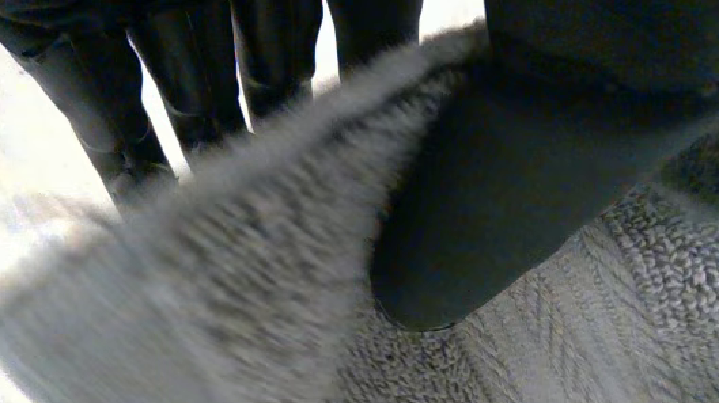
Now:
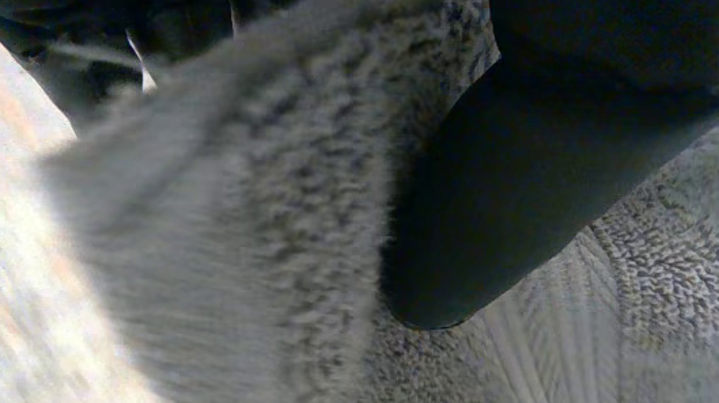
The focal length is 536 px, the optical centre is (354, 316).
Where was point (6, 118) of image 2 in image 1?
out of view
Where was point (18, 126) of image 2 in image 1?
out of view
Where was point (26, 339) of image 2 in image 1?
out of view
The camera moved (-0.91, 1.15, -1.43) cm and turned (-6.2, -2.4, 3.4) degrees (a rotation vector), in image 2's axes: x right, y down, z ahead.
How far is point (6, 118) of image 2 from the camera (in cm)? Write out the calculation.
In image 1: out of view, so can't triangulate
Depth ≈ 61.3 cm
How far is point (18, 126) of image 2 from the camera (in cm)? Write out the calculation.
In image 1: out of view, so can't triangulate
Depth ≈ 61.7 cm
